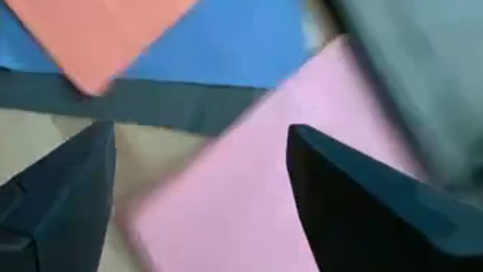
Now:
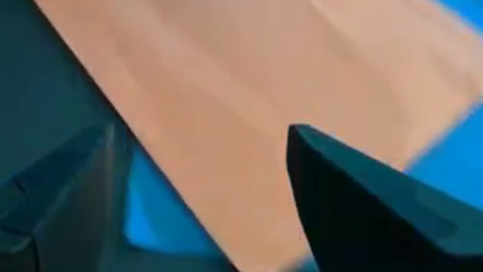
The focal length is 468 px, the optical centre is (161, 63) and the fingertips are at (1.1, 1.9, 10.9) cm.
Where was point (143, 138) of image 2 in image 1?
out of view
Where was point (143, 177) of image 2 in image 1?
[5, 22]
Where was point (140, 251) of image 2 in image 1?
[6, 69]
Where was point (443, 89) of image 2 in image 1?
out of view
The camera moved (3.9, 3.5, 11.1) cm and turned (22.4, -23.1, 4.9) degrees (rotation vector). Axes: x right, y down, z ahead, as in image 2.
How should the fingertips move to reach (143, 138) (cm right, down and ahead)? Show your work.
Match in image 1: out of view, so can't triangulate
Depth ≈ 23.8 cm
Right of the camera = (x - centre x) * depth / focal length = (143 - 161) * 23.8 / 468 = -0.9 cm
Down from the camera = (y - centre y) * depth / focal length = (138 - 63) * 23.8 / 468 = 3.8 cm
From the fingertips = (right, down, depth) - fingertips = (-0.9, 3.8, 23.8) - (1.1, 1.9, 10.9) = (-2.0, 1.9, 12.9) cm
Between the fingers? no
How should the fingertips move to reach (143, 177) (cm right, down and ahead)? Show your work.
Match in image 1: (5, 22)
Lens distortion: small
Without the rotation = (5, 22) rotated by (-22.4, 23.1, -4.9) degrees = (204, 215)
Parallax in x = 204 - 143 = 61 px
Pixels from centre = 204 - 161 = 43 px
Depth = (focal length * move right - pixels from centre * move ahead) / parallax = (468 * 3.9 - 43 * 11.1) / 61 = (1825.2 - 477.3) / 61 = 1347.9 / 61 = 22.1 cm
Right of the camera = (x - centre x) * depth / focal length = (143 - 161) * 22.1 / 468 = -0.8 cm
Down from the camera = (y - centre y) * depth / focal length = (177 - 63) * 22.1 / 468 = 5.4 cm
From the fingertips = (right, down, depth) - fingertips = (-0.8, 5.4, 22.1) - (1.1, 1.9, 10.9) = (-1.9, 3.5, 11.2) cm
Between the fingers? no
